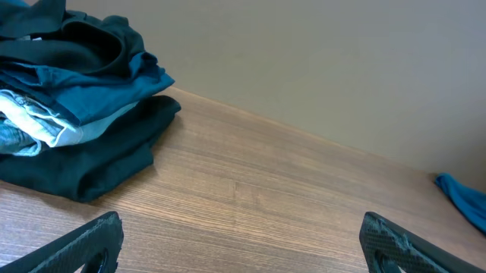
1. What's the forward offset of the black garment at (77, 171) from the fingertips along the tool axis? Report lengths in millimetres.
132 mm
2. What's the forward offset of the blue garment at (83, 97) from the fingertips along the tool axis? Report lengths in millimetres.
180 mm
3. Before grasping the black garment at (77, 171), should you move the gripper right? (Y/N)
N
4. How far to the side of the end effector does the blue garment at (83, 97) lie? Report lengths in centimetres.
16.9 cm to the left
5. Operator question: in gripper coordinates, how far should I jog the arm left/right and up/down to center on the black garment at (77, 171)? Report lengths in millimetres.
166 mm to the left; 66 mm down
